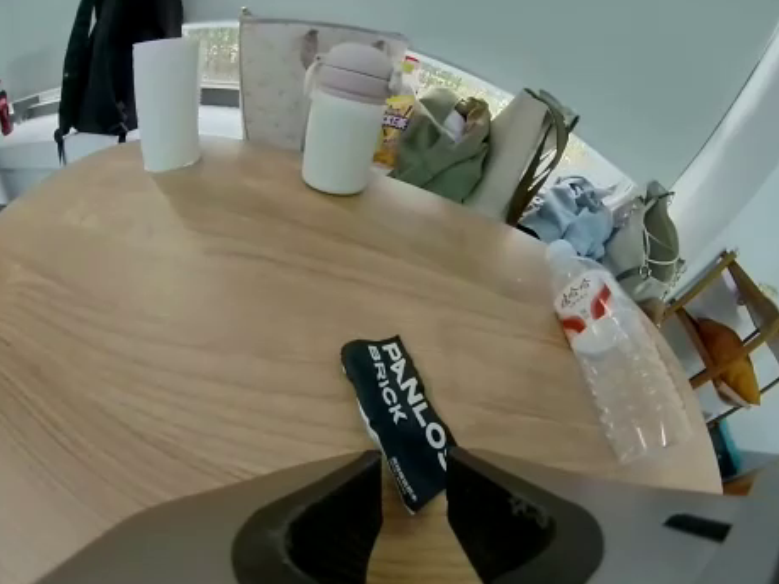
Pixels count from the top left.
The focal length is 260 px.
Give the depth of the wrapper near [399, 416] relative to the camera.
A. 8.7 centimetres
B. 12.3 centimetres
B
